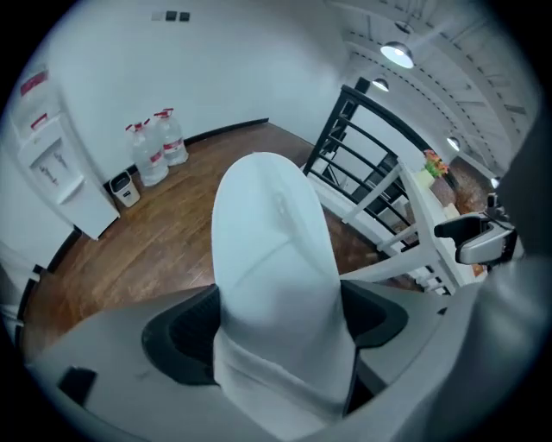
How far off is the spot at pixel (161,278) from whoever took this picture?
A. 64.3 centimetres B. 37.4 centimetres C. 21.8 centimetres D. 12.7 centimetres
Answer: A
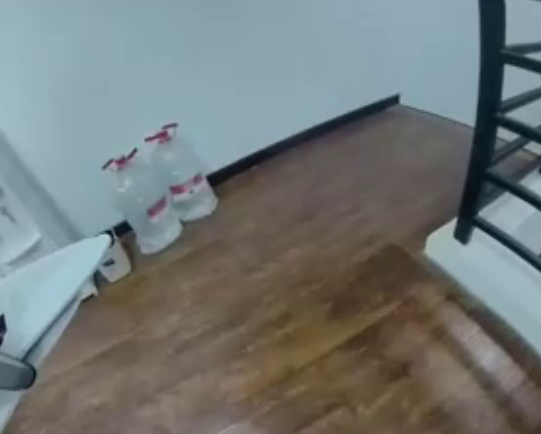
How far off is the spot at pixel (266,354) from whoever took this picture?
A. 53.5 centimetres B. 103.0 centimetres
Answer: B
